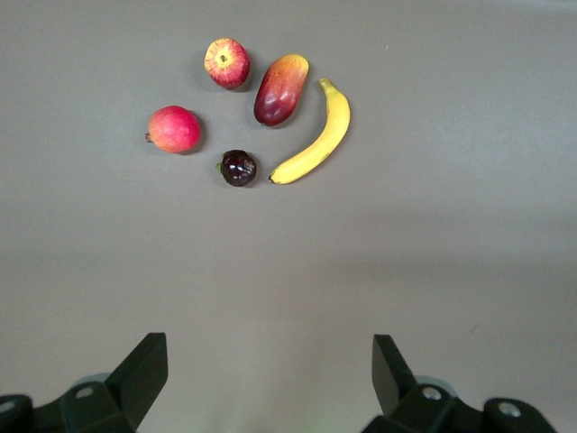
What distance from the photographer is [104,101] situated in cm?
60.1

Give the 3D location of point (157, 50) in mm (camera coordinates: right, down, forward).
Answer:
(-227, -287, 587)

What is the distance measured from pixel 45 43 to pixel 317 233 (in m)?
0.57

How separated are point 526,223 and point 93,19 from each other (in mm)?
826

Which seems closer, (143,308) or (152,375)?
(152,375)

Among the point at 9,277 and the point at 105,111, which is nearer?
the point at 105,111

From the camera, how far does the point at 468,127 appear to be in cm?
59.5

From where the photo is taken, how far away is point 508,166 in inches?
23.75

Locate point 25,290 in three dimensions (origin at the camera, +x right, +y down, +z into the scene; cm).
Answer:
(-50.2, 13.3, 65.5)

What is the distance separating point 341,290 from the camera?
25.33 inches

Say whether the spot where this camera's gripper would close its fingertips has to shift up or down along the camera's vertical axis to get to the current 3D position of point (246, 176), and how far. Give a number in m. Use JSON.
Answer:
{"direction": "up", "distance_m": 0.134}

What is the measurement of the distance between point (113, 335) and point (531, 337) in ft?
2.60

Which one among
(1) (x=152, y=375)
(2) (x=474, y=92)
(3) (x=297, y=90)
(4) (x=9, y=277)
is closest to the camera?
(1) (x=152, y=375)

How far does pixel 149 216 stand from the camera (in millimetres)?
630

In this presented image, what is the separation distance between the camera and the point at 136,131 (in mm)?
608

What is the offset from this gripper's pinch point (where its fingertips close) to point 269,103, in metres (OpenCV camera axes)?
(-0.024, -0.245, 0.380)

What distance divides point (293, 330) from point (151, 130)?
0.43 meters

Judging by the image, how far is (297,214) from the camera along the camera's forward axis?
0.62 metres

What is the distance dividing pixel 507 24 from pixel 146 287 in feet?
2.54

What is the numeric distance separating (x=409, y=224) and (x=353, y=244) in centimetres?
10.5

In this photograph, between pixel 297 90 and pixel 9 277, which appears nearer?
pixel 297 90

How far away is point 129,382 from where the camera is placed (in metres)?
0.12

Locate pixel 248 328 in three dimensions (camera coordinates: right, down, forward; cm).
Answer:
(-8.1, 20.4, 65.8)

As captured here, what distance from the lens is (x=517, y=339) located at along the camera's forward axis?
649mm

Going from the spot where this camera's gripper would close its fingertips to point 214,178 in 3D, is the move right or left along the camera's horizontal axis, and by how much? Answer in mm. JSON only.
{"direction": "left", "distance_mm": 126}

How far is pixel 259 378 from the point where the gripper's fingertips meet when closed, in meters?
0.57

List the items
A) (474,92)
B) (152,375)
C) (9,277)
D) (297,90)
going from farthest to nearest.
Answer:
(9,277) > (474,92) > (297,90) > (152,375)
